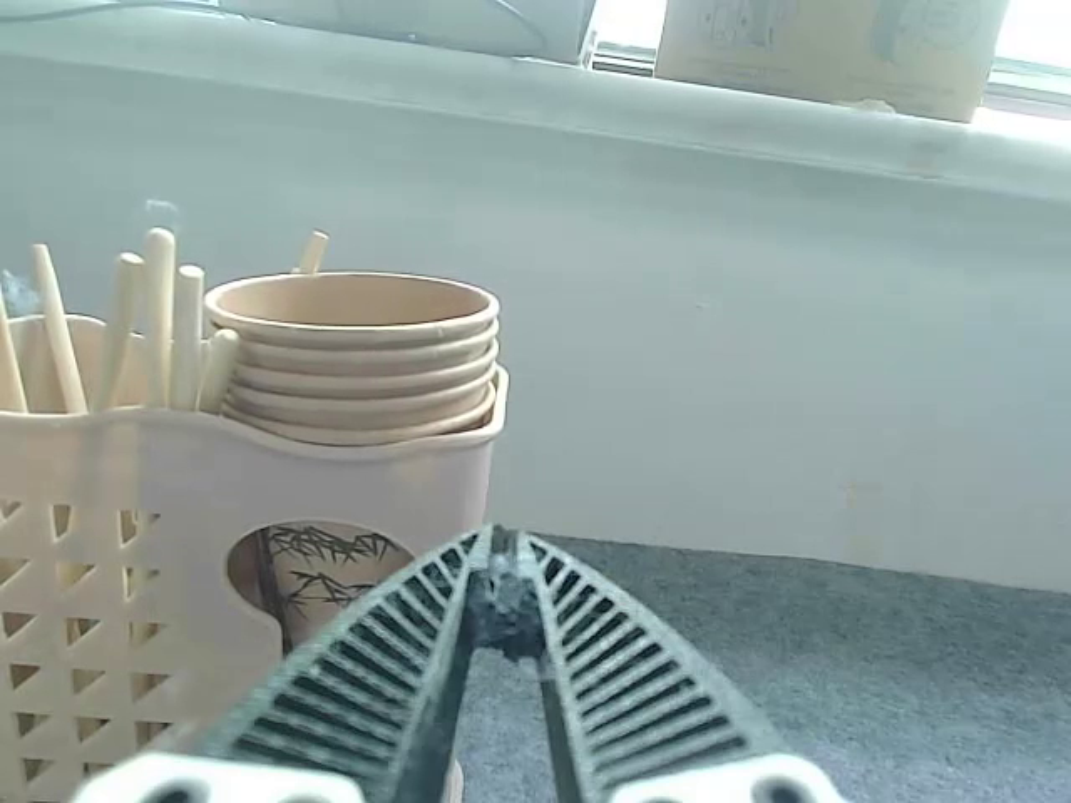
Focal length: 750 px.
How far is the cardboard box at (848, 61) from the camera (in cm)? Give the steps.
Real size ≈ 17.6 cm
Edges: (658, 61), (991, 61)
Apparent size = 991 - 658 = 333 px
Distance = focal length × real size / apparent size = 750 × 17.6 / 333 = 39.6 cm
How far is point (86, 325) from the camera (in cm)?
23.5
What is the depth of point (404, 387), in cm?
17.3
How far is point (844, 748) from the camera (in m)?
0.324
